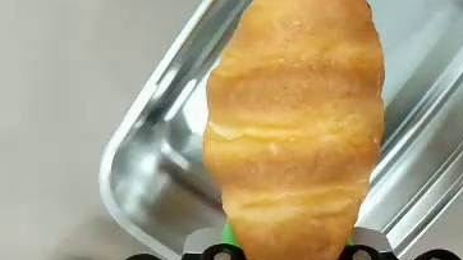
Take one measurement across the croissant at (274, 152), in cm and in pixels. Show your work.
Actual span ≈ 4.2 cm
Opposite edges: (204, 148), (378, 158)
Span in pixels = sqrt((378 - 204)^2 + (158 - 148)^2) = 174 px
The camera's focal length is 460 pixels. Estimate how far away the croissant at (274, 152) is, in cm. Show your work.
Distance from the camera = focal length * actual span / span in pixels = 460 * 4.2 / 174 = 11.1 cm
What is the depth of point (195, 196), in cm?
23.3
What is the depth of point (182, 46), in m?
0.169
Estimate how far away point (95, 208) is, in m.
0.241
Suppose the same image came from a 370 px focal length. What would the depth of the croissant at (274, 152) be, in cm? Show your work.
Distance from the camera = focal length * actual span / span in pixels = 370 * 4.2 / 174 = 8.9 cm
